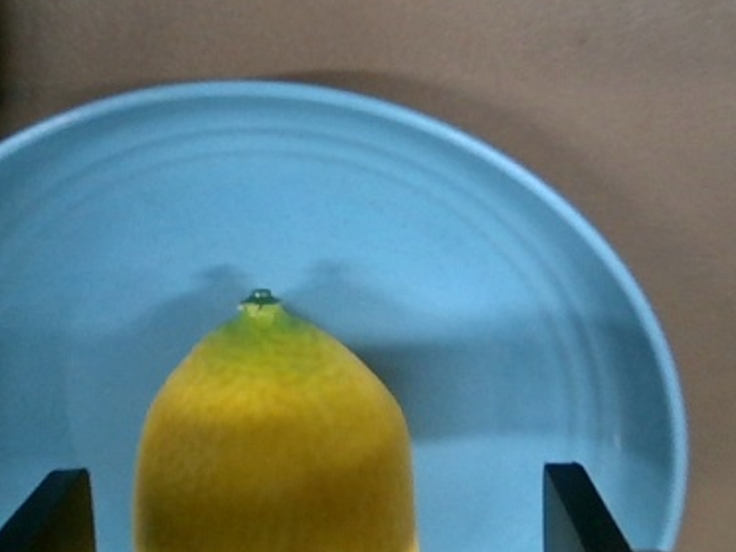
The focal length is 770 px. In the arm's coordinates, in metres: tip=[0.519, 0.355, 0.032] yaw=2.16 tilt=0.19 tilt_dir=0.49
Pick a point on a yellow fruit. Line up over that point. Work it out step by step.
Yellow fruit: pixel (276, 549)
Spot straight below the gripper: (320, 475)
Error right in the image ≈ -0.006 m
Error up in the image ≈ 0.004 m
Image right, in the arm's axes = (cos(yaw), sin(yaw)) = (cos(2.16), sin(2.16)) = (-0.556, 0.831)
Image up, in the arm's axes = (-sin(yaw), cos(yaw)) = (-0.831, -0.556)
Move = error right * image right + error up * image up = -0.006 * (-0.556, 0.831) + 0.004 * (-0.831, -0.556) = (0.000, -0.007) m
New position = tip + move = (0.519, 0.355) + (0.000, -0.007) = (0.519, 0.348) m
Length of the move = sqrt(0.000^2 + (-0.007)^2) = 0.007 m
Lined up to begin with (within 0.02 m)? 0.007 < 0.02, so yes
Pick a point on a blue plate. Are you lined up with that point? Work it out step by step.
Blue plate: pixel (20, 321)
Spot straight below the gripper: (320, 475)
Error right in the image ≈ -0.072 m
Error up in the image ≈ 0.023 m
Image right, in the arm's axes = (cos(yaw), sin(yaw)) = (cos(2.16), sin(2.16)) = (-0.556, 0.831)
Image up, in the arm's axes = (-sin(yaw), cos(yaw)) = (-0.831, -0.556)
Move = error right * image right + error up * image up = -0.072 * (-0.556, 0.831) + 0.023 * (-0.831, -0.556) = (0.021, -0.073) m
New position = tip + move = (0.519, 0.355) + (0.021, -0.073) = (0.540, 0.282) m
Length of the move = sqrt(0.021^2 + (-0.073)^2) = 0.076 m
Lined up (within 0.02 m)? 0.076 >= 0.02, so no
